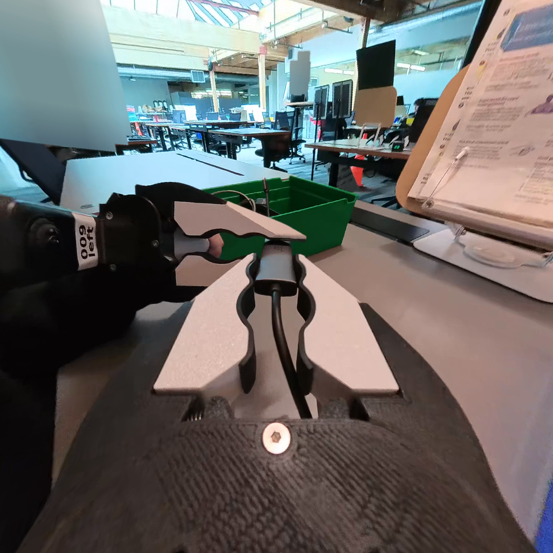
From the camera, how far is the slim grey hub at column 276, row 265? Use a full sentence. The range from the camera to the slim grey hub at column 276, row 265 is 13.0 cm.
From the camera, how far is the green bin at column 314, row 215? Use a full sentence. The range from the camera to the green bin at column 314, row 215 is 38.8 cm.
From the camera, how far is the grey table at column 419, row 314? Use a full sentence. The range from the camera to the grey table at column 419, row 314 is 31.7 cm.
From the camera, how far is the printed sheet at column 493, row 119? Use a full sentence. The range from the camera to the printed sheet at column 493, row 119 is 33.6 cm.
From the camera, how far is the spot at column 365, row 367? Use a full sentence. The range from the camera to the spot at column 365, row 367 is 6.8 cm.
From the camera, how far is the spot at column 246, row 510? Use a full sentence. The range from the camera to the spot at column 246, row 510 is 4.0 cm.
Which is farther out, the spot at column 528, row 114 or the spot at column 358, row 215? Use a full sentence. Of the spot at column 528, row 114 and the spot at column 358, row 215, the one farther from the camera is the spot at column 358, row 215.
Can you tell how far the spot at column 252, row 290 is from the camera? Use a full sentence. Seen from the camera, the spot at column 252, row 290 lies at a depth of 10.5 cm.
